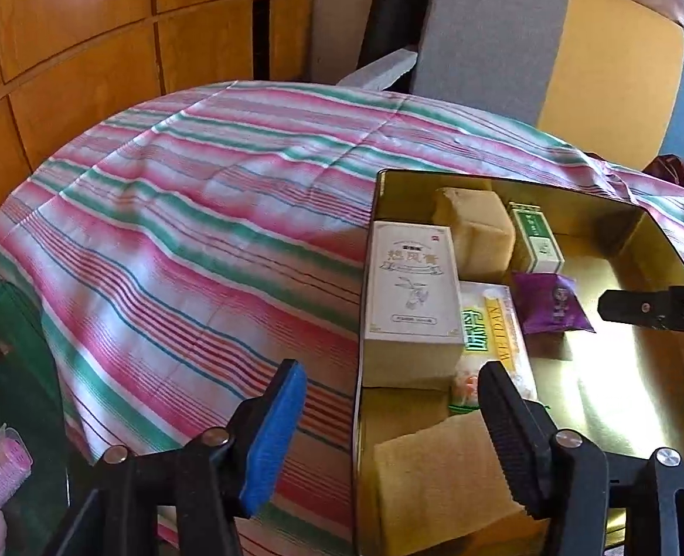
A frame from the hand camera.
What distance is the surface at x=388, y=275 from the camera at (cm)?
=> around 20.0 cm
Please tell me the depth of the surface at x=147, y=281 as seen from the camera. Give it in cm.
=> around 26.7 cm
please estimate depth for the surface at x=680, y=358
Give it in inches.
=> around 7.8 in
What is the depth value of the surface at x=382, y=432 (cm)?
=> around 18.8 cm
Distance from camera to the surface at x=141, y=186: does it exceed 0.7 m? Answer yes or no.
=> no
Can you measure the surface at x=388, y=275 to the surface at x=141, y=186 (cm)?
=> around 31.6 cm
